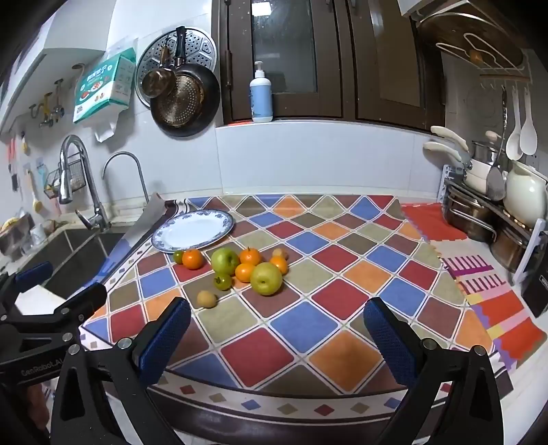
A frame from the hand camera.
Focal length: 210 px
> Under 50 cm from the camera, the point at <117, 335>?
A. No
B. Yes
B.
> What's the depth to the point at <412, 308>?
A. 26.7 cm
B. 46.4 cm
A.
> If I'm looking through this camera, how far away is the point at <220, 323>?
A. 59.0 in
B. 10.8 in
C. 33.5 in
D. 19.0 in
B.
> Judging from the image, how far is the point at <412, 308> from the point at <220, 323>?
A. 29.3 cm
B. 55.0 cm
A.
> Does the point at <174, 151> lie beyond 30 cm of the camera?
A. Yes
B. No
A.
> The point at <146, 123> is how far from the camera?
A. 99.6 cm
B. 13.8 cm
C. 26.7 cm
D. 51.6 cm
D.
